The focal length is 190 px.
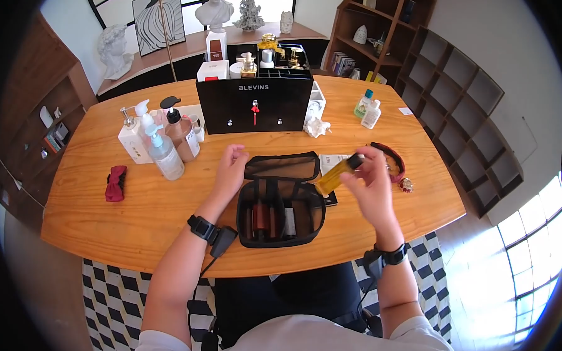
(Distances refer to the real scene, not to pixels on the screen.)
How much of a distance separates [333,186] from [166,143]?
1.267 ft

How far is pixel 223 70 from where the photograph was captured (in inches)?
15.88

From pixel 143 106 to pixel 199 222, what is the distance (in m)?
0.305

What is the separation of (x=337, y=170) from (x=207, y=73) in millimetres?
375

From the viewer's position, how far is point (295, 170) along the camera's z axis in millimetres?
433

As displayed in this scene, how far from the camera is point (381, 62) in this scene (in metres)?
1.580

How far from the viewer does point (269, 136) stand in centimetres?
58.3

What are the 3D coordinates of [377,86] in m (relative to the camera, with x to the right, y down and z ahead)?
(0.524, -0.483, 0.866)

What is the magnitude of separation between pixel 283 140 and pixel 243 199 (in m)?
0.236

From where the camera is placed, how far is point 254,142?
56.0 centimetres

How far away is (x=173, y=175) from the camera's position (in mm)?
462

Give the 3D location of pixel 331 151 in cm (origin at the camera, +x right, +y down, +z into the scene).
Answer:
(15.4, -7.3, 56.8)

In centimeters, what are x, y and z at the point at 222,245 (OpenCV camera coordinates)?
(-11.8, 14.2, 35.6)

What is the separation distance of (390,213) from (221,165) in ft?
1.115

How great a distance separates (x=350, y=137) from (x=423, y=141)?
15.47 inches

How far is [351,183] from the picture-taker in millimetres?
296

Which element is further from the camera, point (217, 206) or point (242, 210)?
point (242, 210)

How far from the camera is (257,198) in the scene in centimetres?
42.4

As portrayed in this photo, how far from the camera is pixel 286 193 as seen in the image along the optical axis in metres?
0.425
